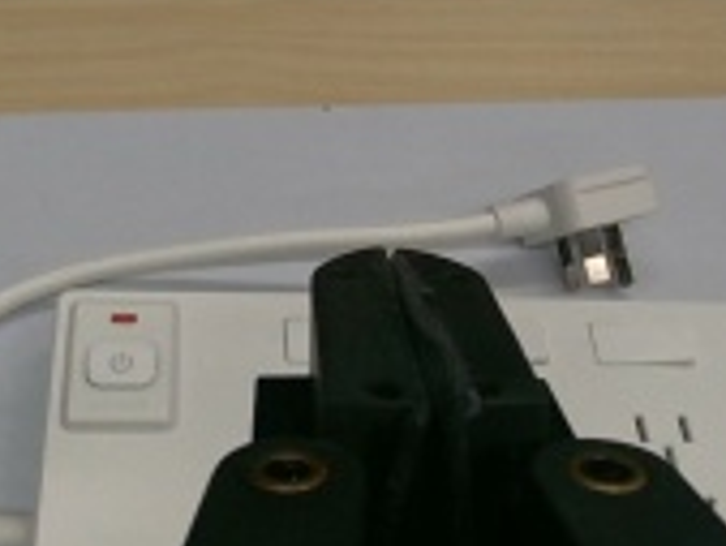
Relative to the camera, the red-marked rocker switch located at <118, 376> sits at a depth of 24cm.
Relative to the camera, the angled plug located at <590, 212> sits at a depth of 29cm.
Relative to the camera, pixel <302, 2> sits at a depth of 40cm.
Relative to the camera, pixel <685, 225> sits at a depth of 33cm.
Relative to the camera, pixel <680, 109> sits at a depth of 37cm.
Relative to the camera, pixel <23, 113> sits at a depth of 34cm.
